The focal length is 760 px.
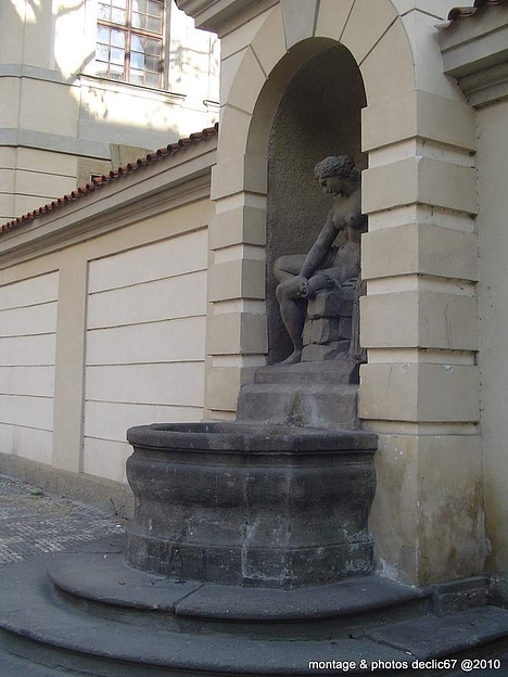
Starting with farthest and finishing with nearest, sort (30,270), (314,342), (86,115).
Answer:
(86,115) → (30,270) → (314,342)

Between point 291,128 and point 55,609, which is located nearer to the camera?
point 55,609

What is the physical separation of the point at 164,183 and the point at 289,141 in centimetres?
178

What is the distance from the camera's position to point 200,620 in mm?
4015

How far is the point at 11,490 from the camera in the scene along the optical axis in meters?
9.79

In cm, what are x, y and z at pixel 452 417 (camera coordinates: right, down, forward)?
(121, 48, 468)

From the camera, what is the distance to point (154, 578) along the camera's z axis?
4.57 metres

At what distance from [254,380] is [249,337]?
337 mm

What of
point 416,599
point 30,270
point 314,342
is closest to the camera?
point 416,599

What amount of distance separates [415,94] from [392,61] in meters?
0.33

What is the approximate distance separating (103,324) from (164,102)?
25.9 feet

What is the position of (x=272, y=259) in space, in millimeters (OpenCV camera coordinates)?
(154, -636, 6174)

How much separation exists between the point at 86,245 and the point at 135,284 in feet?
4.58

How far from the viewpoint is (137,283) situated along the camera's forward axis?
27.7 ft

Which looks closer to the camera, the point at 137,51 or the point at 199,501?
the point at 199,501

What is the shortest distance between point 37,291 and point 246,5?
235 inches

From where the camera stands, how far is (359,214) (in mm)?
5657

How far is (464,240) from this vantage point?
4827mm

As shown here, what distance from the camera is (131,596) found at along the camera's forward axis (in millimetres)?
4246

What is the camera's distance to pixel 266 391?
5.69 metres

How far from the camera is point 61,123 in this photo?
48.2 feet

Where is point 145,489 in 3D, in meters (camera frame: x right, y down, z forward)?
(-0.67, 0.94, 4.75)

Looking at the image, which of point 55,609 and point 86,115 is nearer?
point 55,609
